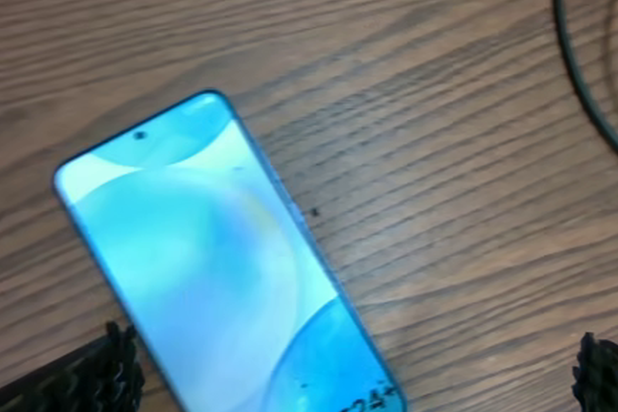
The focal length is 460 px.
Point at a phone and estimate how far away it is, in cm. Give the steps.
Pixel: (188, 221)
Opposite edges: (146, 345), (315, 247)
Span in the image = √((315 - 146)² + (345 - 247)²) = 195 px
Real span ≈ 7.4 cm
Distance from the camera = focal length × real span / span in the image = 460 × 7.4 / 195 = 17.5 cm
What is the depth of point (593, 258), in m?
0.216
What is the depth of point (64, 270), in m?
0.181
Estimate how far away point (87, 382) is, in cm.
7.9
